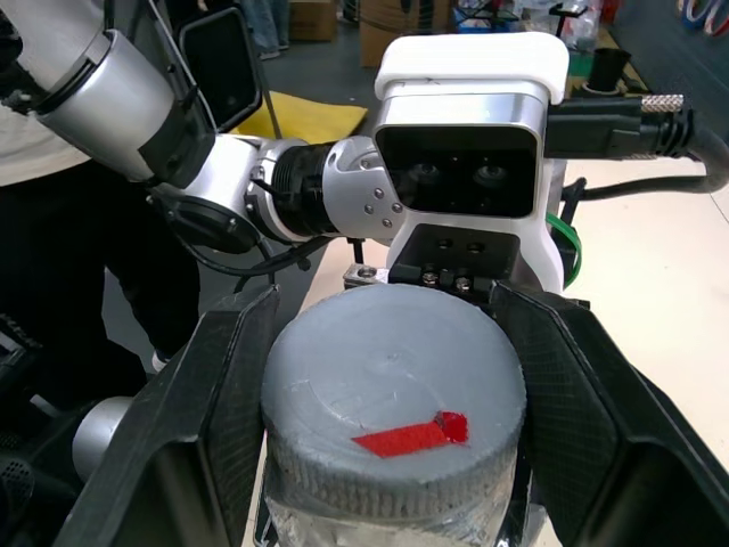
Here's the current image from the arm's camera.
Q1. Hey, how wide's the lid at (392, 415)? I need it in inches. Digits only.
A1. 1.7

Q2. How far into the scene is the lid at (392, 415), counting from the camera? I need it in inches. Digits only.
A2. 2.8

